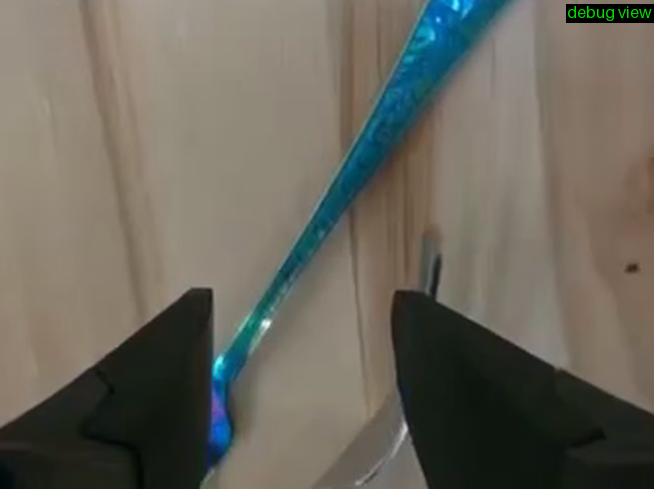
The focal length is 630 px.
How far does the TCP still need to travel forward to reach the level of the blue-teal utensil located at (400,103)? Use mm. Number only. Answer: 44
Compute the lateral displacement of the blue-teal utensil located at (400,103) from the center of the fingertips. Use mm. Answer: 24 right
